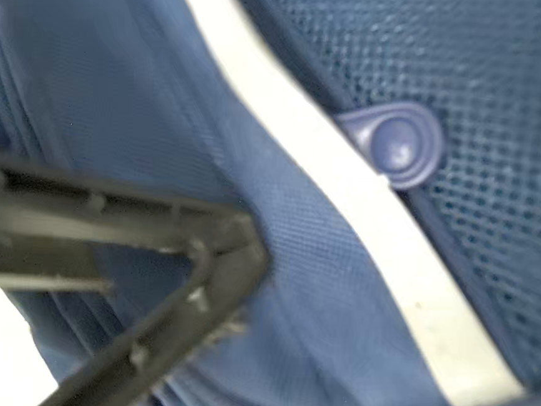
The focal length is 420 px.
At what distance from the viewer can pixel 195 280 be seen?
0.081 meters

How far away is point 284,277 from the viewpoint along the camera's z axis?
8.1 cm

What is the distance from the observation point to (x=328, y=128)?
0.224 feet

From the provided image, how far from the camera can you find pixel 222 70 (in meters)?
0.080

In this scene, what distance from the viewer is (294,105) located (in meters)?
0.071

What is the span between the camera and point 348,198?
68 millimetres

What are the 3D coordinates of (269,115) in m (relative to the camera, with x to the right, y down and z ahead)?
(0.000, -0.014, 0.075)

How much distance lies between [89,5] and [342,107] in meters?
0.073

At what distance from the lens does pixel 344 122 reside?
0.067 m

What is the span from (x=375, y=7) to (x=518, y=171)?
0.030 meters

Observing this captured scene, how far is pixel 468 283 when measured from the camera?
61 mm

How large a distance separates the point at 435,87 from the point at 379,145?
1.1cm

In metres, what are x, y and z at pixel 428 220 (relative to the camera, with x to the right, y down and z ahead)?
(0.024, 0.002, 0.062)

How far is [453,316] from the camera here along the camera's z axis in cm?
6.3

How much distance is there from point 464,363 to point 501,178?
0.027 metres

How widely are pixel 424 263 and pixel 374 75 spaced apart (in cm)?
2.8

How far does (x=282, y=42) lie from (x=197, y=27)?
0.019m

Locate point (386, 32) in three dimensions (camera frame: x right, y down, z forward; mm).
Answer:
(17, -24, 63)
